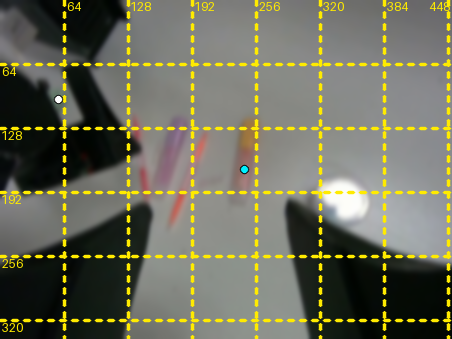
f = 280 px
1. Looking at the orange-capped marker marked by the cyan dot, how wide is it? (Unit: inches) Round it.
1 inch.
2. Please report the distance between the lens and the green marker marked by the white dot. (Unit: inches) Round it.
18 inches.
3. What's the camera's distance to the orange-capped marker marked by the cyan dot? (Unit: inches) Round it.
15 inches.
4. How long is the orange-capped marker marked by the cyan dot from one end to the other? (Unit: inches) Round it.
5 inches.
